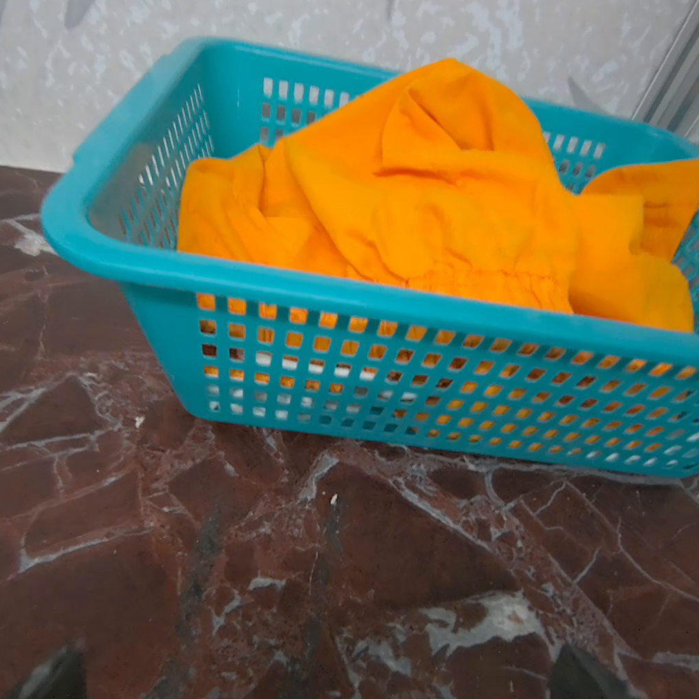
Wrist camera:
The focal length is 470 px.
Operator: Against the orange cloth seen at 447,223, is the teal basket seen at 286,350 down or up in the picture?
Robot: Down
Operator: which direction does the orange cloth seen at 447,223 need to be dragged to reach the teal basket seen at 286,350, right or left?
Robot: Left
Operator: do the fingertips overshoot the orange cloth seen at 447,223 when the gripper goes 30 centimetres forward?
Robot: Yes
